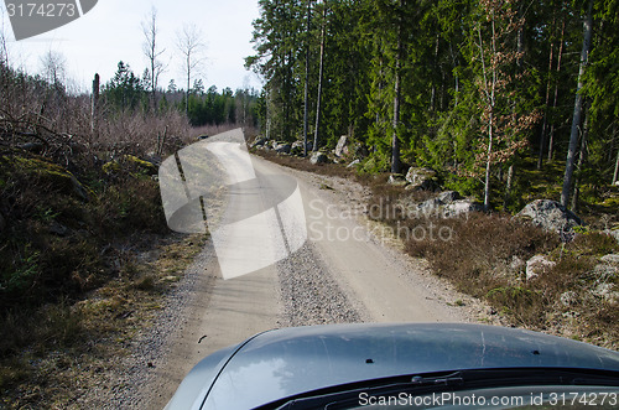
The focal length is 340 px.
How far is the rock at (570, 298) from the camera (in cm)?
539.1
